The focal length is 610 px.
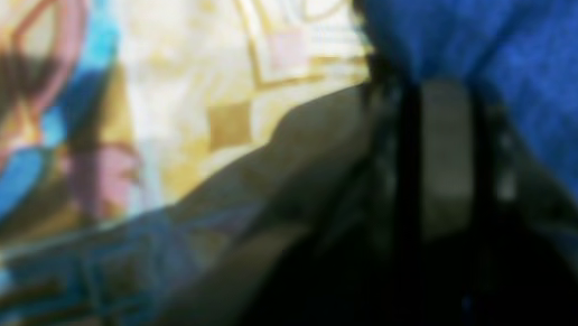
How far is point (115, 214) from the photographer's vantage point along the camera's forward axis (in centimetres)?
10.7

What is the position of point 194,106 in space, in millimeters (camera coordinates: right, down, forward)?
(-15, -10, 110)

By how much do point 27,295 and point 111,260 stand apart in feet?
0.040

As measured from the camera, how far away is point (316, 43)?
0.115 metres

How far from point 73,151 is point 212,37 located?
0.094 ft

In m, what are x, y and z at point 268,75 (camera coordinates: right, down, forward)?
(-0.003, -0.016, 0.113)

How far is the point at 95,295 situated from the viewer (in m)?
0.106

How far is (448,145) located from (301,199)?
0.026 m

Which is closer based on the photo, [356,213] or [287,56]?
[356,213]

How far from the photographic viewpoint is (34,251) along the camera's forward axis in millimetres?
104

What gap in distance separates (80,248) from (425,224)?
5.4cm

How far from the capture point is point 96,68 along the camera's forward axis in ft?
0.350

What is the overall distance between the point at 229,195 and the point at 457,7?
0.057 m

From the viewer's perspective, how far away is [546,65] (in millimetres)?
121

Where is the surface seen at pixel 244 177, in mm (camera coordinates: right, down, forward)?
(-7, 3, 111)

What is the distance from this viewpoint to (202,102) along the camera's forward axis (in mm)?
110

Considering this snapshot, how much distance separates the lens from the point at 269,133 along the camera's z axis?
0.369ft

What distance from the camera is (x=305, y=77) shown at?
0.114 metres

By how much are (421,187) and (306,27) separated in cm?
3.9

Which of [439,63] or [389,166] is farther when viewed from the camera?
[439,63]
